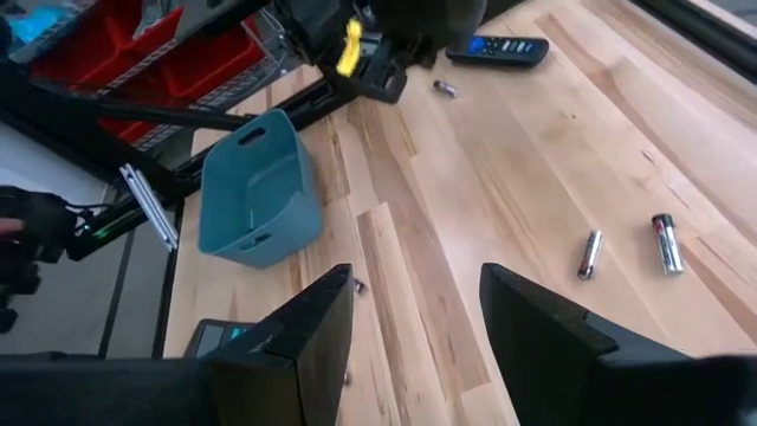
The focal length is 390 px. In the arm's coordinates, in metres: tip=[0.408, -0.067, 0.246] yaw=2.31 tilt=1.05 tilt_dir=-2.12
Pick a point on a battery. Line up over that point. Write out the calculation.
Battery: at (664, 225)
Going straight down, the gripper lands at: (543, 413)
Offset right in the image ≈ 0.127 m
Offset up in the image ≈ 0.129 m
Image right, in the arm's axes = (cos(yaw), sin(yaw)) = (cos(2.31), sin(2.31)) = (-0.674, 0.739)
Image up, in the arm's axes = (-sin(yaw), cos(yaw)) = (-0.739, -0.674)
Move = offset right · image right + offset up · image up = 0.127 · (-0.674, 0.739) + 0.129 · (-0.739, -0.674) = (-0.181, 0.007) m
Goal = tip + move = (0.408, -0.067) + (-0.181, 0.007) = (0.227, -0.060) m
Length of the move = √((-0.181)² + 0.007²) = 0.181 m
Lined up before moving (within 0.02 m)? 0.181 ≥ 0.02, so no
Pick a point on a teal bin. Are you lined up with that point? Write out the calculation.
Teal bin: at (285, 217)
Going straight down, the gripper lands at: (543, 413)
Offset right in the image ≈ -0.221 m
Offset up in the image ≈ 0.203 m
Image right, in the arm's axes = (cos(yaw), sin(yaw)) = (cos(2.31), sin(2.31)) = (-0.674, 0.739)
Image up, in the arm's axes = (-sin(yaw), cos(yaw)) = (-0.739, -0.674)
Move = offset right · image right + offset up · image up = -0.221 · (-0.674, 0.739) + 0.203 · (-0.739, -0.674) = (-0.001, -0.300) m
Goal = tip + move = (0.408, -0.067) + (-0.001, -0.300) = (0.407, -0.367) m
Length of the move = √((-0.001)² + (-0.300)²) = 0.300 m
Lined up (within 0.02 m)? 0.300 ≥ 0.02, so no
